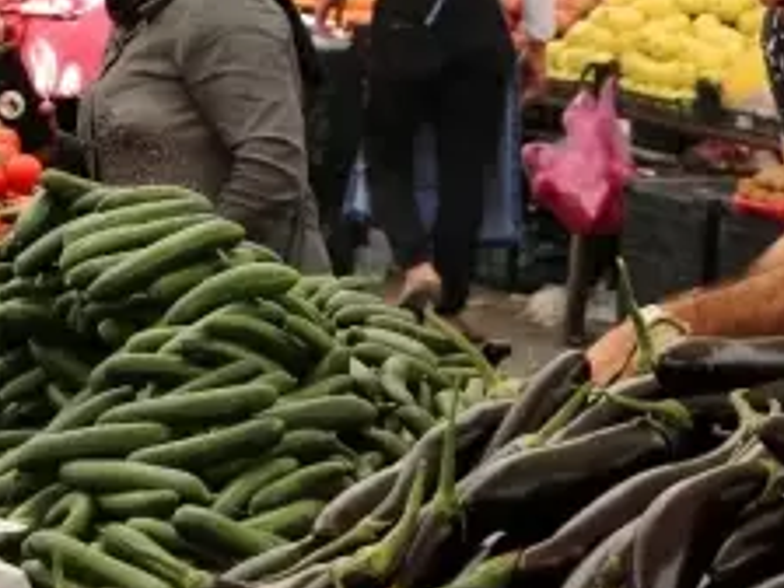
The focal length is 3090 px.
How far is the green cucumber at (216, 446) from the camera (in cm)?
401.6
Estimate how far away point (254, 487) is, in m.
3.98
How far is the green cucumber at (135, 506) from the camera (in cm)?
394.7
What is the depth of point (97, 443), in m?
4.09
